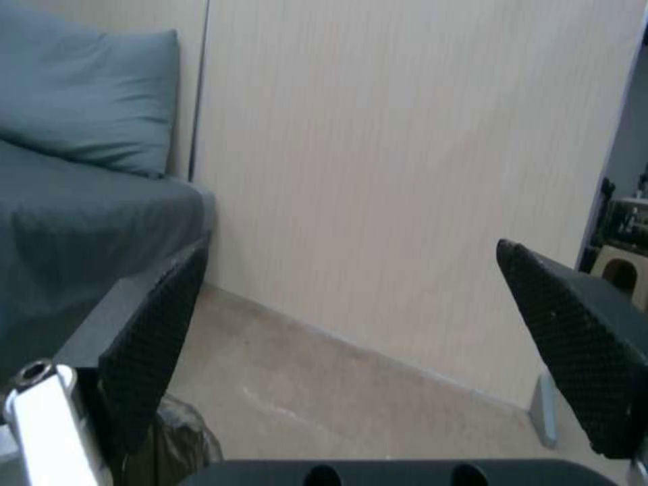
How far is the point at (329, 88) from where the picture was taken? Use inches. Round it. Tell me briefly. Looks like 45 inches.
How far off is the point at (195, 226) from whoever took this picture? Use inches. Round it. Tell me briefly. Approximately 46 inches.
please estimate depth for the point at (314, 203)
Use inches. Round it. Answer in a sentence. It's about 48 inches away.
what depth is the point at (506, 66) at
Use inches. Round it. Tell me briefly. Around 39 inches.
